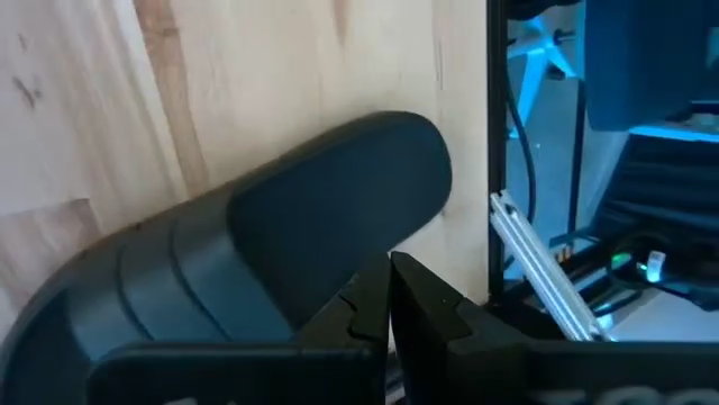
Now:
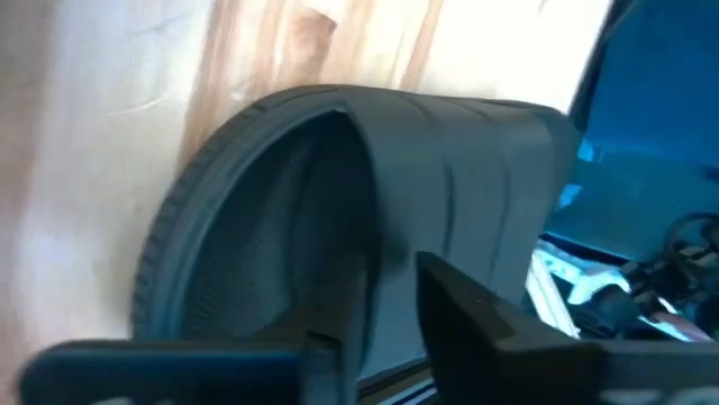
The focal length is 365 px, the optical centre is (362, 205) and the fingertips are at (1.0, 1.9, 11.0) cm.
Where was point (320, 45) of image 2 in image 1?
[85, 218]
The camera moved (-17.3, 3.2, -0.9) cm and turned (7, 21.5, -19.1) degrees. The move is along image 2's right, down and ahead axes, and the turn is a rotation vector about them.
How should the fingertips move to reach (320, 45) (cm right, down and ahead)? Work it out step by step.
In image 1: (85, 218)
Lens distortion: small
With the camera's turn undone = (85, 218) rotated by (-7, -21.5, 19.1) degrees = (-221, 111)
Shift in x = -221 - 320 = -541 px
Pixels from centre = -221 - 362 = -583 px
Depth = (focal length · move right - pixels from centre · move ahead) / shift = (365 · (-17.3) - (-583) · (-0.9)) / (-541) = (-6314.5 - 524.7) / (-541) = -6839.2 / (-541) = 12.6 cm
Right of the camera = (x - centre x) · depth / focal length = (320 - 362) · 12.6 / 365 = -1.4 cm
Down from the camera = (y - centre y) · depth / focal length = (45 - 205) · 12.6 / 365 = -5.5 cm
Offset = (right, down, depth) - fingertips = (-1.4, -5.5, 12.6) - (1.0, 1.9, 11.0) = (-2.4, -7.4, 1.6) cm
Between the fingers? no
